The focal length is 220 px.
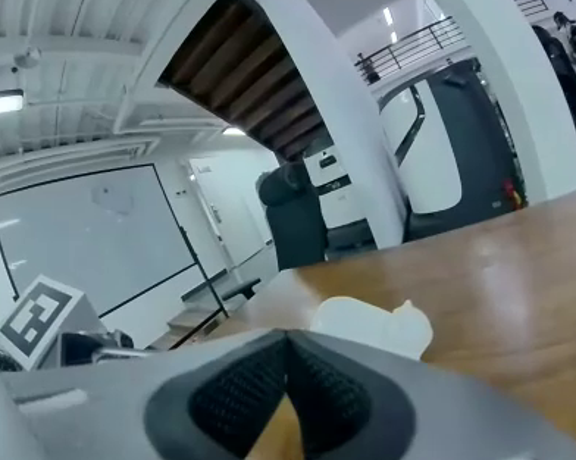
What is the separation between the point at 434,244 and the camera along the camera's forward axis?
18.83 inches

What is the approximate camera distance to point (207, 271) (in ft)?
10.59

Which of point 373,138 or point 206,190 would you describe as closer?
point 373,138

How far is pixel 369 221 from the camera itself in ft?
4.01

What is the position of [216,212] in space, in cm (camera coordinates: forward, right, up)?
(358.3, -118.7, 28.9)

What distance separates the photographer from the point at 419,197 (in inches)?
50.02

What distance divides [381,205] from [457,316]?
105.1 centimetres

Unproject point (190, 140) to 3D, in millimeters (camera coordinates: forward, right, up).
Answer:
(3480, -1694, 1541)

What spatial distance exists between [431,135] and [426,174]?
0.22 meters

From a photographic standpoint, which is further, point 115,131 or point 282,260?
point 115,131

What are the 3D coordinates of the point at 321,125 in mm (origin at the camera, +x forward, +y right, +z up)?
(2706, 434, 1363)

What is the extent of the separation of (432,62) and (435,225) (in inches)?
221.77

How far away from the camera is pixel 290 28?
109.1 centimetres

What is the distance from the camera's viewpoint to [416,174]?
1.22 m

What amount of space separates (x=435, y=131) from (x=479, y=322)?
1.20m

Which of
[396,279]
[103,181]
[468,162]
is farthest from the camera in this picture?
[103,181]

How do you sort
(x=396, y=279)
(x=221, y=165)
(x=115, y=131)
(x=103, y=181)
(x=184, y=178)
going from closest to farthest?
(x=396, y=279) → (x=103, y=181) → (x=115, y=131) → (x=184, y=178) → (x=221, y=165)

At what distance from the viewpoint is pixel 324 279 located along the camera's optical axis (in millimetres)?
589

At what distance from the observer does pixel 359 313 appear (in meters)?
0.29

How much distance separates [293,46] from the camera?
3.546 ft

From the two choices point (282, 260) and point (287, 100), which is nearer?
point (282, 260)

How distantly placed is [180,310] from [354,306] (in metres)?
3.02

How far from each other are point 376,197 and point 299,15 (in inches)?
68.05
